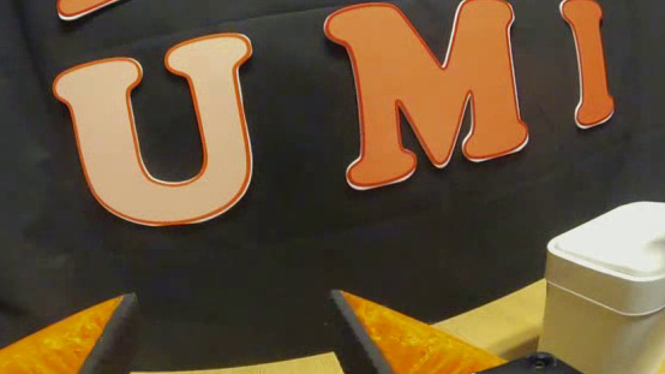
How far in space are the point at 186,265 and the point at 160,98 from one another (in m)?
0.284

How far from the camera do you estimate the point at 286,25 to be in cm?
50.2

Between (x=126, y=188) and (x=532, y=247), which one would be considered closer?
(x=126, y=188)

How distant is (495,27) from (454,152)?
0.839ft

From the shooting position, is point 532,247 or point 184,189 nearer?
point 184,189

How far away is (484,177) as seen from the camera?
2.050 ft

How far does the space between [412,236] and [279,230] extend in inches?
8.49

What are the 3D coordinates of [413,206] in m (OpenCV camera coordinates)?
(0.129, 0.036, 0.601)

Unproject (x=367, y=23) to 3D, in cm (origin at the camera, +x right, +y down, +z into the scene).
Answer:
(6.4, -26.9, 52.4)

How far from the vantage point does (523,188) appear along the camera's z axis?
0.655 m

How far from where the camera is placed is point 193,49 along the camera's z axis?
48.0 cm

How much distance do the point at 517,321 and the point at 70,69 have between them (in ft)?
2.983

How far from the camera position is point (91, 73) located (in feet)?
1.491

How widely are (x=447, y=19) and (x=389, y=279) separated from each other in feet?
1.576

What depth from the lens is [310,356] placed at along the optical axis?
634 mm

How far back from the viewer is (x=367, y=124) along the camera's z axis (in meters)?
0.554

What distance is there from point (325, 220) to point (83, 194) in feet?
1.203

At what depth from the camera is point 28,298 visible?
422 mm

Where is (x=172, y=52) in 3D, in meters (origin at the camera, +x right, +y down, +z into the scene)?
(-0.220, -0.214, 0.473)

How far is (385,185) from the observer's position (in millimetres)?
581

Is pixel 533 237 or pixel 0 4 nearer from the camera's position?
pixel 0 4
